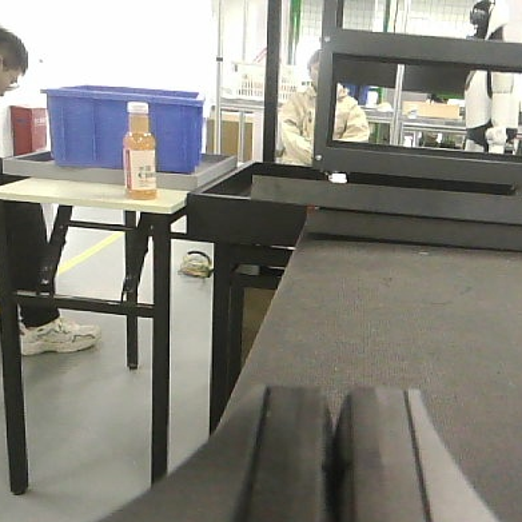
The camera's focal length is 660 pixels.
<question>How far away from the viewer does the orange bottle at (139, 143) sit?</question>
<answer>1.3 metres</answer>
<question>Measure longest side of the orange bottle at (139, 143).</question>
<answer>0.2 metres</answer>
<question>So how far is the orange bottle at (139, 143) from the deep blue bin at (88, 119)?</question>
<answer>0.2 metres</answer>
<question>For a 0.044 metres opening, is the orange bottle at (139, 143) narrow enough?</question>
<answer>no</answer>
